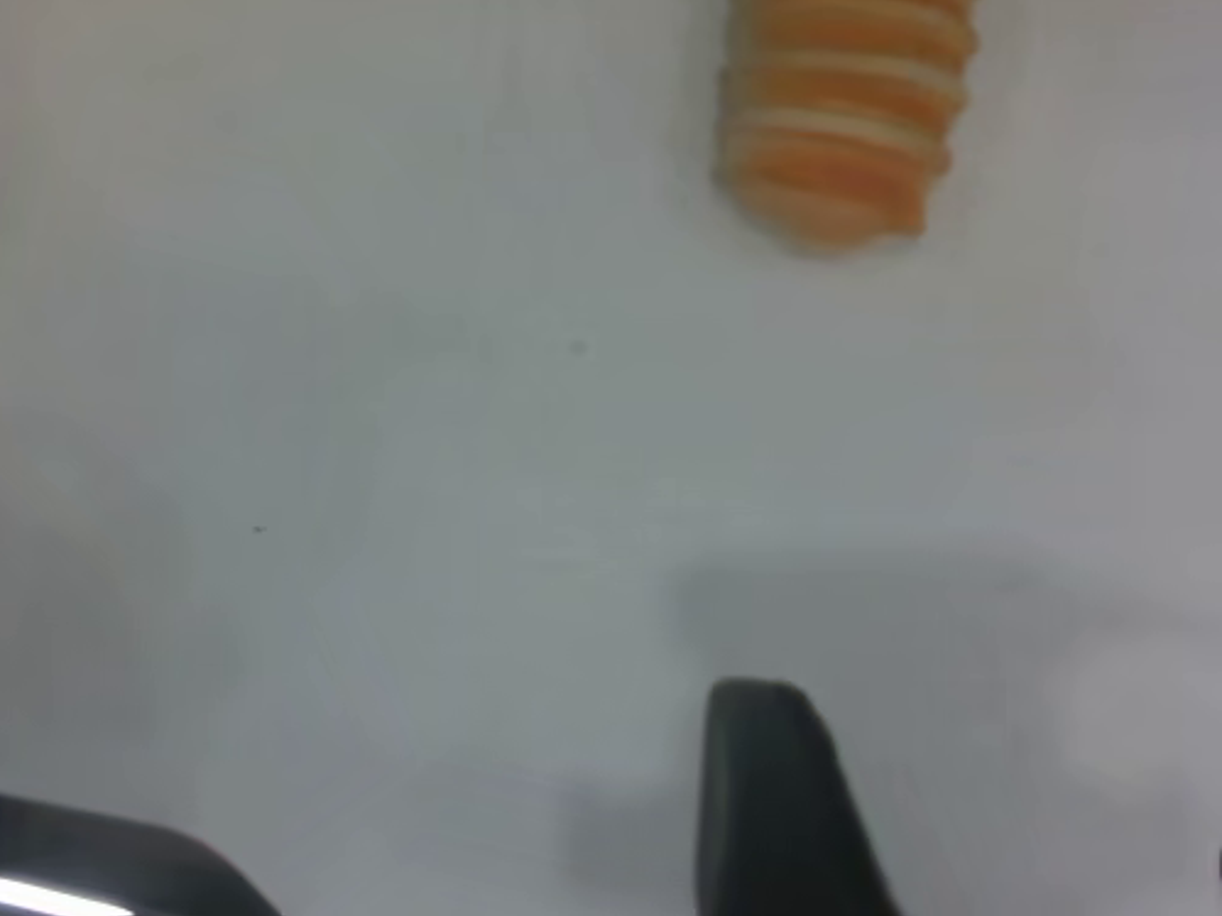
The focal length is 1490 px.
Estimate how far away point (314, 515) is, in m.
0.418
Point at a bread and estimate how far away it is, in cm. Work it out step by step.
Location: (853, 13)
Edge pixels: (731, 18), (977, 43)
Size in the image = √((977 - 731)² + (43 - 18)²) = 247 px
True size ≈ 6.2 cm
Distance from the camera = focal length · true size / size in the image = 1490 · 6.2 / 247 = 37.4 cm
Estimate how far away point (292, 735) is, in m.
0.412
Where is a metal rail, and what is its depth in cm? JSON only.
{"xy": [42, 892], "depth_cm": 41.6}
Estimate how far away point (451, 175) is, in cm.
42.4
